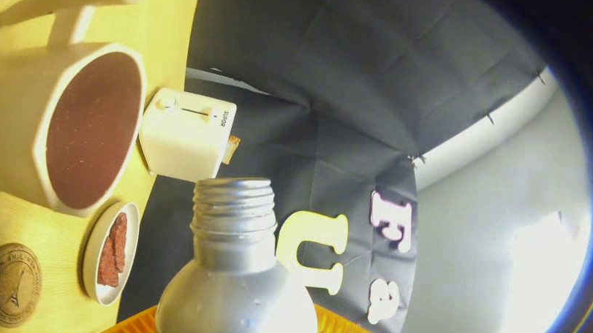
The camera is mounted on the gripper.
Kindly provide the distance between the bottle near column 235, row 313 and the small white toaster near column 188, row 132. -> Approx. 34.1 cm
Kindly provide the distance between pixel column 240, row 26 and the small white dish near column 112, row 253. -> Approx. 87.5 cm
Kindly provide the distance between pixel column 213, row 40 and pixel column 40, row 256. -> Approx. 91.6 cm
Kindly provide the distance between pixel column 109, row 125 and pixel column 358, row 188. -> Approx. 104.8 cm
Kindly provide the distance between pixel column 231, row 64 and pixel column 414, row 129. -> Approx. 99.4 cm
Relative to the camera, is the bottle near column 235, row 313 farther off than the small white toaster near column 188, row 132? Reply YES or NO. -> NO
